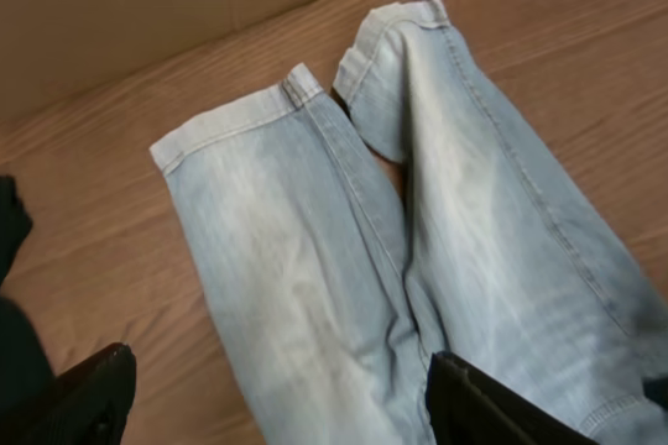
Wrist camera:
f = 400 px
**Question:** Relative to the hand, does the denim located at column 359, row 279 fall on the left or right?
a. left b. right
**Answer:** b. right

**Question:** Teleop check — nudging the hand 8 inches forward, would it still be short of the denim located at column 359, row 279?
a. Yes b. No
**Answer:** a. Yes

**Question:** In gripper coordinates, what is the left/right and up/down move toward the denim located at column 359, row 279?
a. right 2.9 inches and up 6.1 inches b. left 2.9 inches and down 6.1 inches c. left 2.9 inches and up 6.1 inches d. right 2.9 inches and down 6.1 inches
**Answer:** d. right 2.9 inches and down 6.1 inches

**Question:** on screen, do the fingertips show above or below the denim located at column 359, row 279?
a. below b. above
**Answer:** a. below

